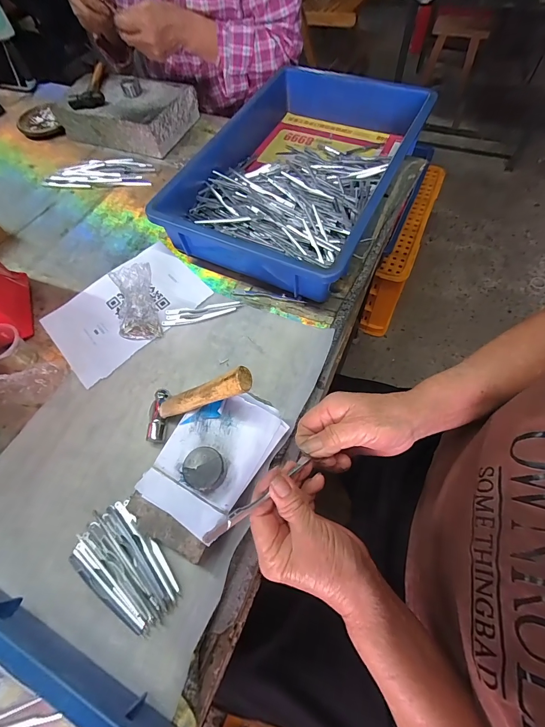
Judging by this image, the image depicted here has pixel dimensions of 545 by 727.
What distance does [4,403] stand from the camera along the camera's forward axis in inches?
16.31

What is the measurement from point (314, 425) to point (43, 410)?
0.337 m

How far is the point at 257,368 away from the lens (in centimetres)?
41.7

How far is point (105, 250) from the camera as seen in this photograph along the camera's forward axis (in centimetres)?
52.6

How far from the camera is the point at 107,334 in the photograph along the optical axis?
0.450m

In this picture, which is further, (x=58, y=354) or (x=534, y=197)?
(x=534, y=197)

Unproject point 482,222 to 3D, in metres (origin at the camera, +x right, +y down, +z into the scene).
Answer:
(0.724, -0.485, 1.137)

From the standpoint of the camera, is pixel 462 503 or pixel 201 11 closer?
pixel 462 503

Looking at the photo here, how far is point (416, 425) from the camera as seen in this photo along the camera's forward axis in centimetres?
27.4

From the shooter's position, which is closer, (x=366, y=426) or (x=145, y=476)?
(x=366, y=426)

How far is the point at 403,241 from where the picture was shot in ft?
2.798

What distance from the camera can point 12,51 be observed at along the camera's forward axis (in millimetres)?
943

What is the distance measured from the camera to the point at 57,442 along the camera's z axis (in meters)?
0.388

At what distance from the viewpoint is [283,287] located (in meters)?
0.467

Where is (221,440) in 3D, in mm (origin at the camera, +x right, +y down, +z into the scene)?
(-52, 78, 337)

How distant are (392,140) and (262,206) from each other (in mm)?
288

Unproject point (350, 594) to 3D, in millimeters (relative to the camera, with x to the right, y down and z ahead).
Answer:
(54, 160, 229)

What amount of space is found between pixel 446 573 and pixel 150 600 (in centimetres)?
26.0

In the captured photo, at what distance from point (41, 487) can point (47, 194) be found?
1.676ft

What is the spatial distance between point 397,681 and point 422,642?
32 mm

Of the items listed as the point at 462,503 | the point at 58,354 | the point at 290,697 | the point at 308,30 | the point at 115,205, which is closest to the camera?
the point at 462,503

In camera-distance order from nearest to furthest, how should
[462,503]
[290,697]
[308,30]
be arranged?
[462,503]
[290,697]
[308,30]

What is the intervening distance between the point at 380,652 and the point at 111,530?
10.22 inches
